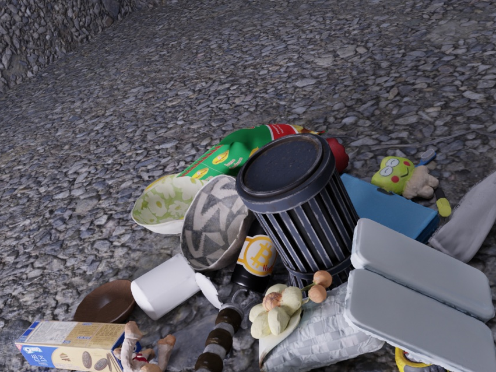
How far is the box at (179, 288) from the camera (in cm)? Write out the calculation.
Edge pixels: (147, 314), (208, 278)
Actual size ≈ 11.7 cm
Apparent size = √((208 − 147)² + (314 − 278)²) = 71 px
Focal length ≈ 530 px
Distance from the camera = focal length × actual size ÷ apparent size = 530 × 11.7 ÷ 71 = 87.3 cm
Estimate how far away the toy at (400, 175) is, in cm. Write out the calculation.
Edge pixels: (379, 165), (437, 187)
Actual size ≈ 11.2 cm
Apparent size = √((437 − 379)² + (187 − 165)²) = 62 px
Distance from the camera = focal length × actual size ÷ apparent size = 530 × 11.2 ÷ 62 = 95.7 cm
